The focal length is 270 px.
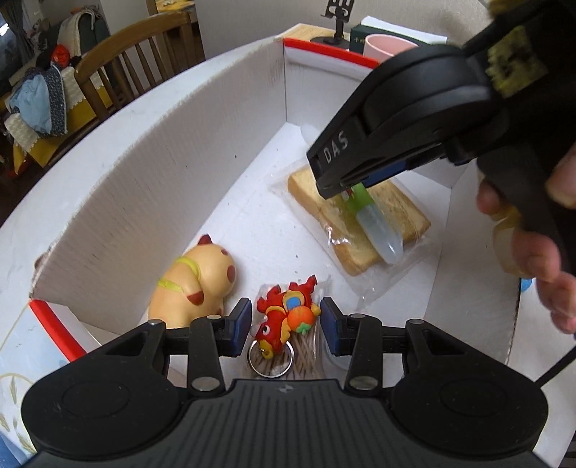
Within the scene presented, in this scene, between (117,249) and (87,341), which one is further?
(117,249)

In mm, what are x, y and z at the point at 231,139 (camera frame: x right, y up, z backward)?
(-46, 84, -212)

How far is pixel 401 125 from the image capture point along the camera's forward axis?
2.25 inches

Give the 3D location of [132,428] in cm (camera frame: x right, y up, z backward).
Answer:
(-3.2, -3.9, -3.9)

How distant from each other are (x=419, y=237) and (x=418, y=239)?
1.3 cm

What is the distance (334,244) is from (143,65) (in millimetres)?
942

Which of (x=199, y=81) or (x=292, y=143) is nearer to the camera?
(x=292, y=143)

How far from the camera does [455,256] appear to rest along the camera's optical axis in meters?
0.178

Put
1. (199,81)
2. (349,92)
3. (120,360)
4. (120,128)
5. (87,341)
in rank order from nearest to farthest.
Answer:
(120,360) < (87,341) < (349,92) < (120,128) < (199,81)

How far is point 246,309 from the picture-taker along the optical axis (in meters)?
0.130

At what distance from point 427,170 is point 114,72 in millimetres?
1812

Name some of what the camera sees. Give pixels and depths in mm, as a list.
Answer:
- white cardboard box [161,180]: 161 mm
- red toy keychain [288,317]: 142 mm
- yellow plush toy [194,284]: 158 mm

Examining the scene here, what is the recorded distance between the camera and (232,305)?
19.4 centimetres

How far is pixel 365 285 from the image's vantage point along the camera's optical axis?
0.199 meters

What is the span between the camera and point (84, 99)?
3.575ft

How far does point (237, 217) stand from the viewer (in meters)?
0.231

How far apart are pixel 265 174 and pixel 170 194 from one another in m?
0.104

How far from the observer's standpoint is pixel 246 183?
24.8cm
